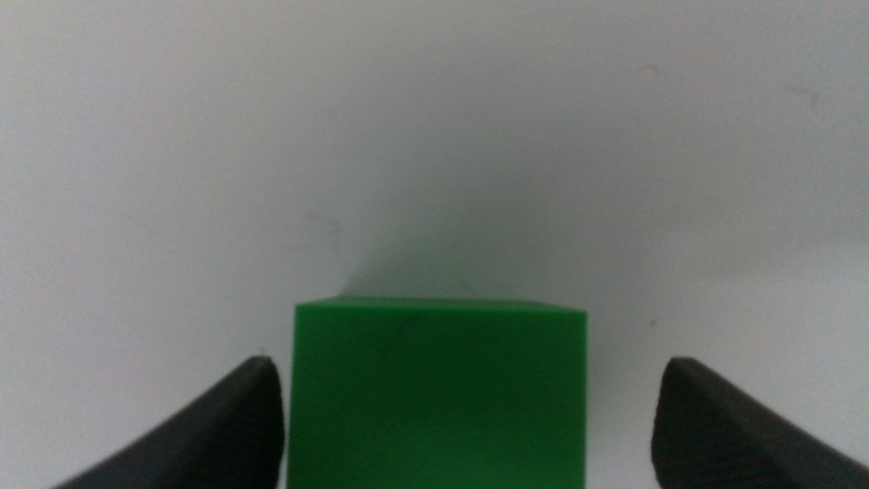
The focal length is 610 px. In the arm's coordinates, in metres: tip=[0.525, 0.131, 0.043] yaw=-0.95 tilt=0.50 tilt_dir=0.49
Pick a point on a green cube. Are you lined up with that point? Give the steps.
Green cube: pixel (441, 394)
Spot straight below the gripper: (463, 413)
Offset right in the image ≈ -0.005 m
Offset up in the image ≈ 0.005 m
Image right, in the arm's axes = (cos(yaw), sin(yaw)) = (cos(-0.95), sin(-0.95)) = (0.582, -0.813)
Image up, in the arm's axes = (-sin(yaw), cos(yaw)) = (0.813, 0.582)
Move = offset right * image right + offset up * image up = -0.005 * (0.582, -0.813) + 0.005 * (0.813, 0.582) = (0.001, 0.007) m
Target = tip + move = (0.525, 0.131) + (0.001, 0.007) = (0.526, 0.138) m
Length of the move = sqrt(0.001^2 + 0.007^2) = 0.007 m
Lined up (within 0.02 m)? 0.007 < 0.02, so yes
